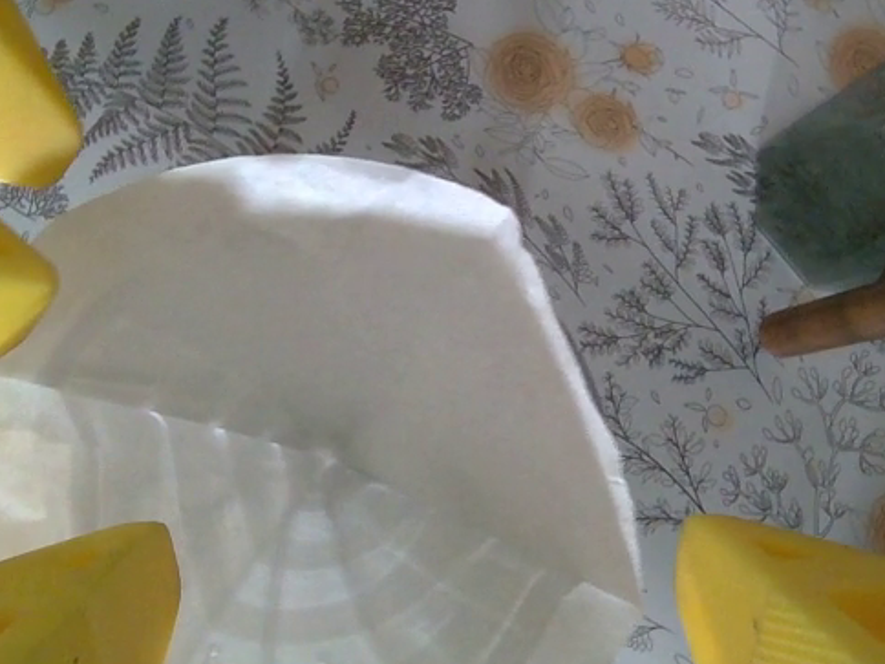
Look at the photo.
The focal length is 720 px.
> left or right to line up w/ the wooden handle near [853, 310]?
right
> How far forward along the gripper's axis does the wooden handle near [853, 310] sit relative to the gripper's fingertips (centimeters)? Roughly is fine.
15
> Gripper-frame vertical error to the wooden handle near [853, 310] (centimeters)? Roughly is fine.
down by 4
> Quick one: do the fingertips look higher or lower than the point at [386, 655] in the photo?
higher
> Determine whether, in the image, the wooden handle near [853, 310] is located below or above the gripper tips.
above
